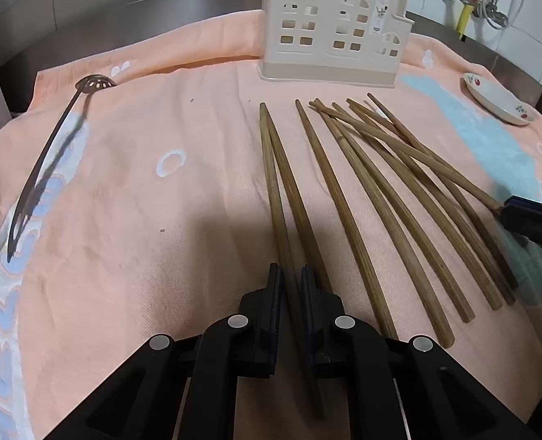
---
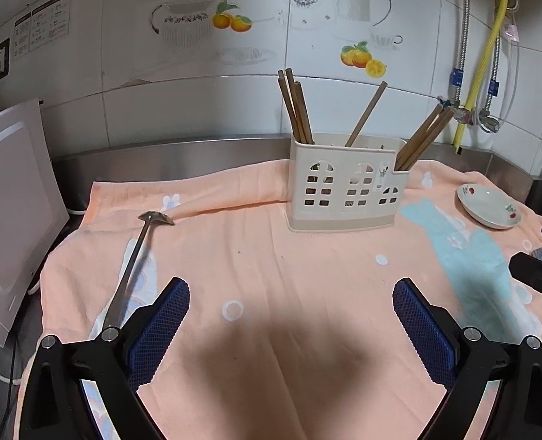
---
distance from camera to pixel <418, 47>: 14 in.
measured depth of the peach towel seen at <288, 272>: 13 in.
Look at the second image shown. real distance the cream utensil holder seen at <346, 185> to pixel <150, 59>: 15 in.
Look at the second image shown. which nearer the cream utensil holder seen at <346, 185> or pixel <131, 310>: Pixel <131, 310>.
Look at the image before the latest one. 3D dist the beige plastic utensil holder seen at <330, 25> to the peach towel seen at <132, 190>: 10 in.
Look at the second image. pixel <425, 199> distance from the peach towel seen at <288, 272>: 15 in.
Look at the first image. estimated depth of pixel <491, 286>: 5 in.
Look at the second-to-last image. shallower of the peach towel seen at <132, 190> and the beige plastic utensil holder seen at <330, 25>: The peach towel.
